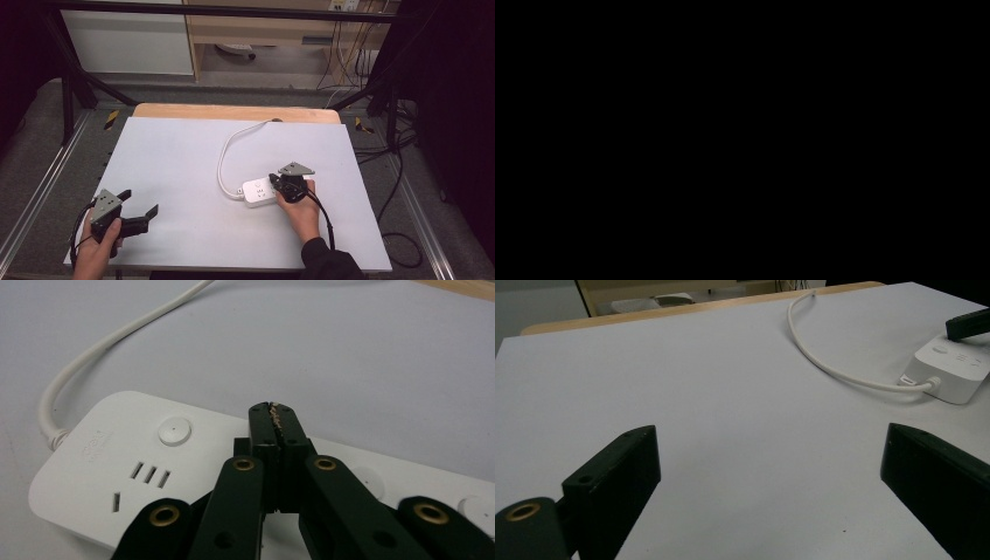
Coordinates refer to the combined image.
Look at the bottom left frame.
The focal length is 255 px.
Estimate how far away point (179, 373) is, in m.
0.185
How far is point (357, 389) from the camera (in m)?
0.175
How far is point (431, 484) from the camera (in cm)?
10.2
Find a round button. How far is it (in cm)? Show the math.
Pixel: (174, 432)
Endpoints: (158, 431), (190, 431)
Apparent size = 190 - 158 = 32 px
Physical size ≈ 1.5 cm
Depth = focal length * physical size / apparent size = 255 * 1.5 / 32 = 12.0 cm
